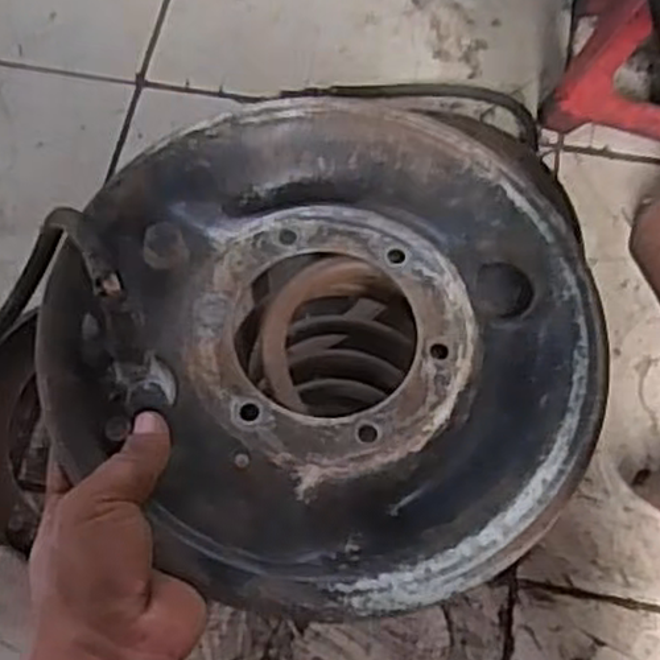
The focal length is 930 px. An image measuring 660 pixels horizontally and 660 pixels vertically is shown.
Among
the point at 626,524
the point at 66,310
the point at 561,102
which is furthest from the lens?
the point at 561,102

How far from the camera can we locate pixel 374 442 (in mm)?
440

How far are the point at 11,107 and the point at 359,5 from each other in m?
0.355

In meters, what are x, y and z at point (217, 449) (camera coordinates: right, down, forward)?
(-0.053, 0.056, 0.430)

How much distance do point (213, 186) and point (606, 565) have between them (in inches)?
17.51

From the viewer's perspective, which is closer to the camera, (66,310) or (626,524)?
(66,310)

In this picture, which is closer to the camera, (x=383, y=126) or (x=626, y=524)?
(x=383, y=126)

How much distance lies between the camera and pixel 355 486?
0.432 m

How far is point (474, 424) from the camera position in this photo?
460mm

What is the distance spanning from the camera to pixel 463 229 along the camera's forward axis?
19.76 inches

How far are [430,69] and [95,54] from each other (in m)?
0.327

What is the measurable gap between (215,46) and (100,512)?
64.3 cm

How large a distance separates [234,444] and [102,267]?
10.1cm

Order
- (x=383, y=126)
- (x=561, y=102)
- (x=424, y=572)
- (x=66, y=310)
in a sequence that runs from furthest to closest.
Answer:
(x=561, y=102) > (x=383, y=126) > (x=66, y=310) > (x=424, y=572)

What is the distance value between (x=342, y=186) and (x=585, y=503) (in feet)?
1.215

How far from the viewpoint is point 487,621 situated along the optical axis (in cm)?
71.0

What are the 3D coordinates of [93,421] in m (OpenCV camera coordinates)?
(-0.110, 0.043, 0.426)

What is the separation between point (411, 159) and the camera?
512 mm

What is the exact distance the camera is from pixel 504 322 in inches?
18.90

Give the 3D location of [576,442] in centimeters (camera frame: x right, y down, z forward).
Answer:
(11.5, 5.3, 43.7)

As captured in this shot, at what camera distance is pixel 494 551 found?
41.3 cm

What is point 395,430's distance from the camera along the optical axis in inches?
17.48

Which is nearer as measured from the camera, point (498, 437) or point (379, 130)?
point (498, 437)
